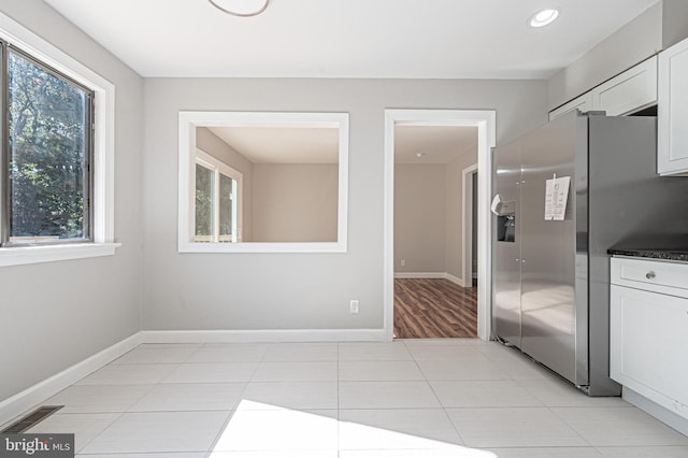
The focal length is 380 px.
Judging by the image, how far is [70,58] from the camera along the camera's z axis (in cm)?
251

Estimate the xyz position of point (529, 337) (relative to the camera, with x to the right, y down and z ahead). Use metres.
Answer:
(1.39, 0.81, 2.84)

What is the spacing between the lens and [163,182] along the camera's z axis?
3449 mm

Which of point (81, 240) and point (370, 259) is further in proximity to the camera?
point (370, 259)

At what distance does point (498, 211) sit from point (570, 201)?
98cm

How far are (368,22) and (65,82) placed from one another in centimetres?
208

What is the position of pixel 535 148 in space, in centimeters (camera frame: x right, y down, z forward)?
(140, -58, 277)

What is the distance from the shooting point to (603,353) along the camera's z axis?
7.56 ft

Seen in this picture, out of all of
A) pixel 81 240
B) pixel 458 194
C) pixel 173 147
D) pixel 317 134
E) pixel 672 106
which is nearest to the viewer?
pixel 672 106

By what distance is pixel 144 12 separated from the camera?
7.98 ft

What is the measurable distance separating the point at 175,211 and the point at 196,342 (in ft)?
3.95

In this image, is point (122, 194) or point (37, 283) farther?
point (122, 194)

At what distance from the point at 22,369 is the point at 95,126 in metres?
1.74

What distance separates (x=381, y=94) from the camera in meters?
3.47

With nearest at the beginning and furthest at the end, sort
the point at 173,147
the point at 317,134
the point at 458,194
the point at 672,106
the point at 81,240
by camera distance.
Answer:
the point at 672,106 < the point at 81,240 < the point at 173,147 < the point at 317,134 < the point at 458,194

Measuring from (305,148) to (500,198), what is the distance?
4297 millimetres

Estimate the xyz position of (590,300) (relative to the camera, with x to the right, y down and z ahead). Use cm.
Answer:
(150, 43, 231)

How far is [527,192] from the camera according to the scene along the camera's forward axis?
289cm

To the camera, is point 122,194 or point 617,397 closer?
point 617,397

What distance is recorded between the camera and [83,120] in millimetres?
2789

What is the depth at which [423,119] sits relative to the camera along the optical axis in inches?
138

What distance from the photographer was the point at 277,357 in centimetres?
305

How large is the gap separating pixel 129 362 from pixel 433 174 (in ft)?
21.9
